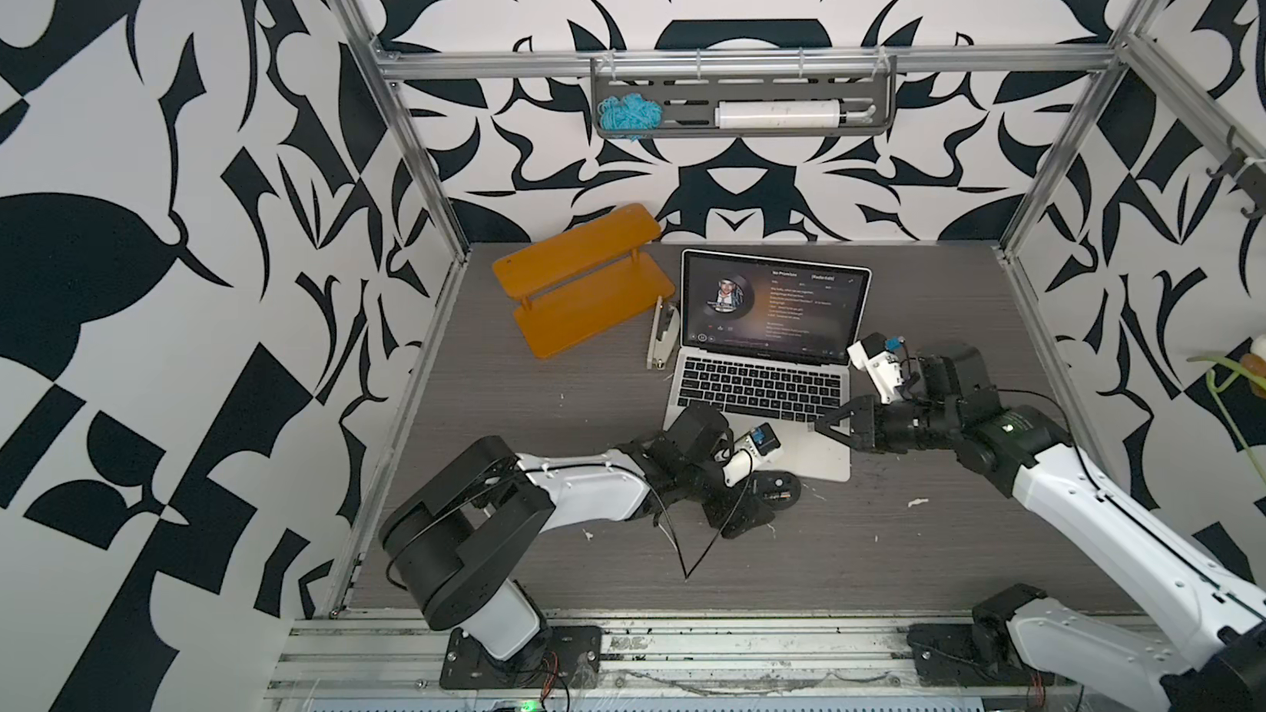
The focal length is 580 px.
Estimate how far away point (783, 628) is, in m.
0.779
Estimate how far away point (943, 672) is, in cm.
74.0
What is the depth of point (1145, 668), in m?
0.491
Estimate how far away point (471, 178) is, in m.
1.125
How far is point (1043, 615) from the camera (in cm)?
61.6
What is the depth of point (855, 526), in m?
0.862
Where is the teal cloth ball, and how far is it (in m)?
(634, 116), 0.921 m
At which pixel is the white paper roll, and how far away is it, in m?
(809, 117), 0.915 m
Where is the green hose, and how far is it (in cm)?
(1231, 365), 68.6 cm
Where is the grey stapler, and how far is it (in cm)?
(666, 319), 107.6 cm
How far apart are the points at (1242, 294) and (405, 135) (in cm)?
126.7
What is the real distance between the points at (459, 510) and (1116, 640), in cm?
60.5
